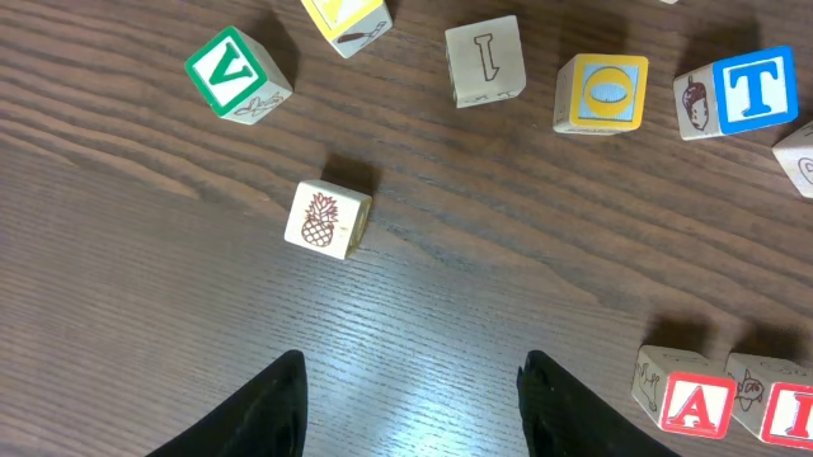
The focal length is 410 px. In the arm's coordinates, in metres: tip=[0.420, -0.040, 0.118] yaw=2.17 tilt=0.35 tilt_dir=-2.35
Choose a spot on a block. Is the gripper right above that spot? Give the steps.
Block: pixel (233, 70)
Going straight down, the gripper lands at: (424, 267)
Error right in the picture ≈ -0.085 m
Error up in the picture ≈ 0.093 m
Picture right, in the arm's axes = (cos(yaw), sin(yaw)) = (cos(2.17), sin(2.17)) = (-0.564, 0.826)
Picture up, in the arm's axes = (-sin(yaw), cos(yaw)) = (-0.826, -0.564)
Move = error right * picture right + error up * picture up = -0.085 * (-0.564, 0.826) + 0.093 * (-0.826, -0.564) = (-0.029, -0.123) m
Goal = tip + move = (0.420, -0.040) + (-0.029, -0.123) = (0.391, -0.163) m
Distance to move = sqrt((-0.029)^2 + (-0.123)^2) = 0.126 m
Lined up (within 0.02 m)? 0.126 >= 0.02, so no
